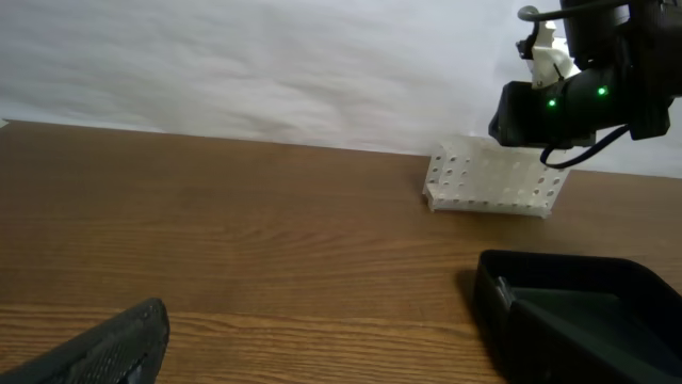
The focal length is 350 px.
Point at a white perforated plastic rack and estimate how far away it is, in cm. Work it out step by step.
Location: (486, 177)
Endpoints: (429, 171), (564, 180)
Span in pixels = √((564 − 429)² + (180 − 171)²) = 135 px
Real span ≈ 18.2 cm
Distance from the camera = focal length × real span ÷ span in pixels = 350 × 18.2 ÷ 135 = 47.2 cm
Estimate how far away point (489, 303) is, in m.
0.309
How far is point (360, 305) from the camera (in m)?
0.323
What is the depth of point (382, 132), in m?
0.630
